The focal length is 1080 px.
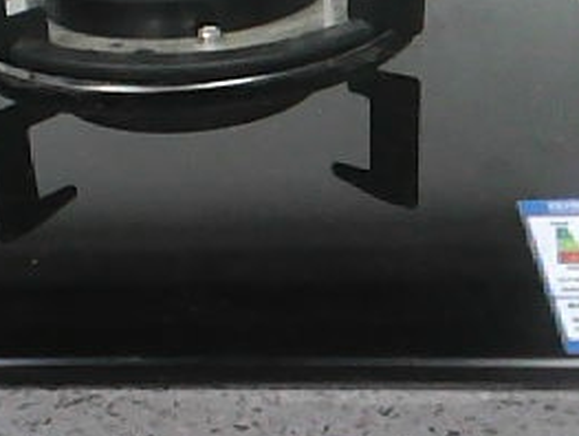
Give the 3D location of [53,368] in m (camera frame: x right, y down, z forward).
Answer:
(-0.051, 0.032, 0.228)

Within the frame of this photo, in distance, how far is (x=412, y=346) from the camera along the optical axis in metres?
0.231

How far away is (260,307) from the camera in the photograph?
246 mm

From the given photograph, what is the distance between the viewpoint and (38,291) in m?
0.254

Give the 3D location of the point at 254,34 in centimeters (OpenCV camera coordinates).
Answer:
(-1.3, -6.4, 38.6)

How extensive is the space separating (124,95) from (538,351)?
0.597 ft

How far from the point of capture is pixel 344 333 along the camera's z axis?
0.774ft

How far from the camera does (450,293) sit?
0.249 m

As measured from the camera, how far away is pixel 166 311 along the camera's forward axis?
0.804 ft

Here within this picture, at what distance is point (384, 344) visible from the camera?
0.763 ft

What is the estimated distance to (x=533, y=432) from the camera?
21.5 cm

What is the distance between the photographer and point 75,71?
36.4 cm

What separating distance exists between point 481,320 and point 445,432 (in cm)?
3.3

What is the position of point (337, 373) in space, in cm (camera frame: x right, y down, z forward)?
(1.0, 3.2, 22.7)
